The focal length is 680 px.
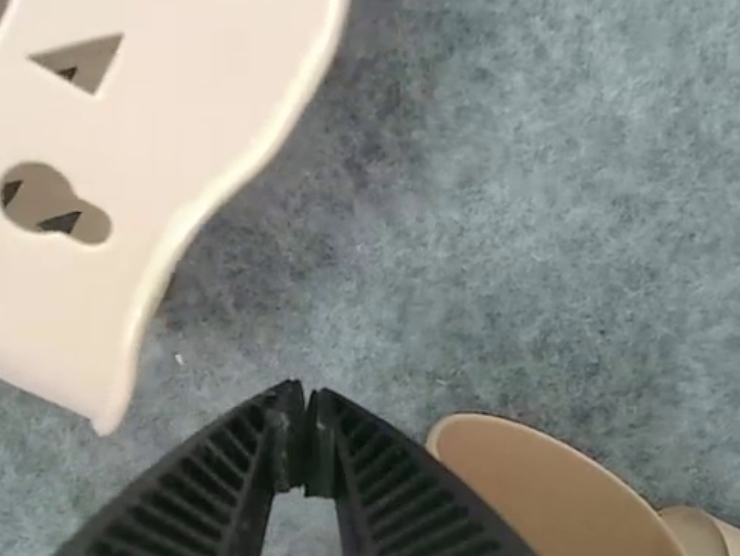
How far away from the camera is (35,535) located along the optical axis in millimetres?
193

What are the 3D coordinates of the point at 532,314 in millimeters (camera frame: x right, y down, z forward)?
(49, 11, 207)

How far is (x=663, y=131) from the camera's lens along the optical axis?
20.1cm

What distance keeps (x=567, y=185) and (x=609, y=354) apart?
2.22 inches

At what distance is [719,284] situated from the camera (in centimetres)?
21.8

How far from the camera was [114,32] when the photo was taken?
4.00 inches

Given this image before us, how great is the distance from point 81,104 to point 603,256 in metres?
0.155

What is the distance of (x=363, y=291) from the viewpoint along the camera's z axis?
0.195 metres

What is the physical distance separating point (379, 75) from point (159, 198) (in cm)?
9.1

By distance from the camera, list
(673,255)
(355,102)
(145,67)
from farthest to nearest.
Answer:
(673,255)
(355,102)
(145,67)

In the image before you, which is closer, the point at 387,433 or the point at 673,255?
the point at 387,433

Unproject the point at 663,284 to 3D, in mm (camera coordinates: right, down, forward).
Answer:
(90, 2, 214)

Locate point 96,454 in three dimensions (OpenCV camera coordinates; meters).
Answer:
(-0.077, 0.050, 0.191)

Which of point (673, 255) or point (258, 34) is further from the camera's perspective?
point (673, 255)

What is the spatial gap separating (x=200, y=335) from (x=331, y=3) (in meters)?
0.109

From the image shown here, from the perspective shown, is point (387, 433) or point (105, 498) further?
point (105, 498)

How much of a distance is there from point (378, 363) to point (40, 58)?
0.412 ft

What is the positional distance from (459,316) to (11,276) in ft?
0.413

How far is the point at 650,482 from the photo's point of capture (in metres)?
0.231

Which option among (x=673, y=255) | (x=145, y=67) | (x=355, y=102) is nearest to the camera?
(x=145, y=67)

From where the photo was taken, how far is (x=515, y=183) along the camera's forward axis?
19.6cm

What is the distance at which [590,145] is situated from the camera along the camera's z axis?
0.649 feet

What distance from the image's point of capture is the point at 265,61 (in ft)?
0.347
